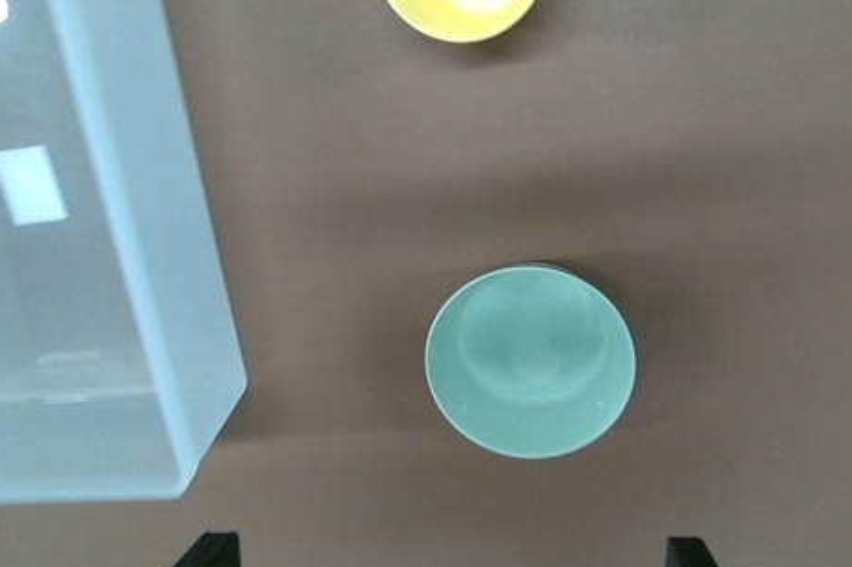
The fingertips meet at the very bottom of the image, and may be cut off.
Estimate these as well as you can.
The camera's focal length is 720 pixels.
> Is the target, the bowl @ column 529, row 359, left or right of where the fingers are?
Right
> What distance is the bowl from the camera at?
0.461 meters
